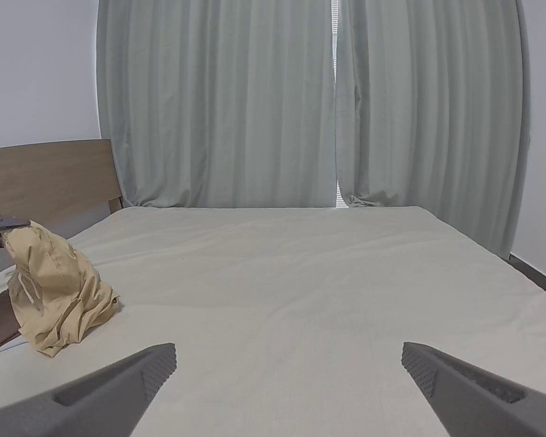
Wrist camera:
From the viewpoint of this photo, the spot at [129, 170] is 150.9 centimeters away.
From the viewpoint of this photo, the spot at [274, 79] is 127.6 centimeters away.
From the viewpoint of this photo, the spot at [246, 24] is 116.9 centimeters away.
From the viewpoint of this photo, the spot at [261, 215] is 129.4 centimeters away.
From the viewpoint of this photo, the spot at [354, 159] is 136.0 centimeters away.
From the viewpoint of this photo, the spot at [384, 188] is 136.8 centimeters away.
